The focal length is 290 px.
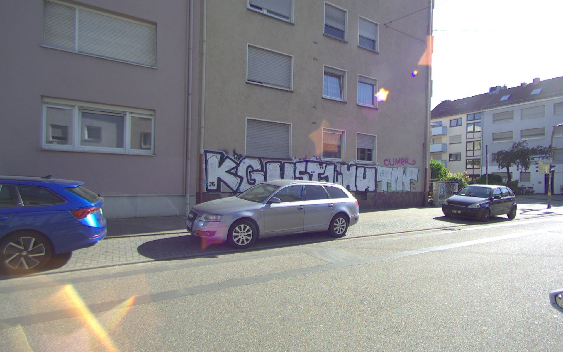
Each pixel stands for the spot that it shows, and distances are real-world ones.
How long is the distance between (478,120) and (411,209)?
131ft

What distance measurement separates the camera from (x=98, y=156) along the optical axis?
342 inches

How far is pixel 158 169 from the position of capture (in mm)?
9524

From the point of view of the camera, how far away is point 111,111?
363 inches

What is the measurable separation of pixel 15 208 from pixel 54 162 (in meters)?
4.37

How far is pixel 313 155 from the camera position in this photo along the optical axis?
1281 cm

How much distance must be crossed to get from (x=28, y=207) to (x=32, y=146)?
14.9 feet

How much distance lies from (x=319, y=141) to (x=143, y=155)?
30.6 ft

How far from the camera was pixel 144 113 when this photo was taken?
31.3ft

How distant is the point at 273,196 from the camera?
687 centimetres

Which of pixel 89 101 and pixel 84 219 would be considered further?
pixel 89 101

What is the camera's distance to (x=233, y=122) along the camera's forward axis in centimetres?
1091

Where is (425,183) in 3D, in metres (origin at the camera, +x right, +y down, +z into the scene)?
(8.35, 0.28, 16.97)

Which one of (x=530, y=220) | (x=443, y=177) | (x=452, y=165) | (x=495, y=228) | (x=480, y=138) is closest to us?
(x=495, y=228)

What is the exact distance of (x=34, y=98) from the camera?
26.2ft

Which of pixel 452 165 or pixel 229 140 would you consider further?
pixel 452 165

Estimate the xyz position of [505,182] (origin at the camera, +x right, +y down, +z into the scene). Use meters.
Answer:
(27.01, 0.45, 35.06)

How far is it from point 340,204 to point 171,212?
5727 mm

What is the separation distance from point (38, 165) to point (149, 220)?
10.6 feet

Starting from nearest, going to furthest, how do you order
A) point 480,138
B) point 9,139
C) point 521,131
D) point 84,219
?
1. point 84,219
2. point 9,139
3. point 521,131
4. point 480,138

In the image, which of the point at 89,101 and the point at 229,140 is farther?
the point at 229,140

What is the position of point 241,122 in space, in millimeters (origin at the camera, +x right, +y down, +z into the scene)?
(-1630, -2050, 11065)

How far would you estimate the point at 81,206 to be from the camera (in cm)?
509
